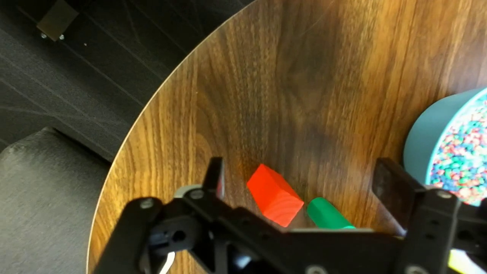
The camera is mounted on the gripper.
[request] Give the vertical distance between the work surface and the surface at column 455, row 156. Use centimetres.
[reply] 4.0 centimetres
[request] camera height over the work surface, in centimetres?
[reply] 26.7 centimetres
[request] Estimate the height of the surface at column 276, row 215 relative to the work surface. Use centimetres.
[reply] 6.1 centimetres
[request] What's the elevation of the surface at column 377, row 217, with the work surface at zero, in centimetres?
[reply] 0.0 centimetres
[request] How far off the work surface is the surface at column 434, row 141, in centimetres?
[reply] 6.1 centimetres
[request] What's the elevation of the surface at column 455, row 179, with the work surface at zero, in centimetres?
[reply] 3.7 centimetres
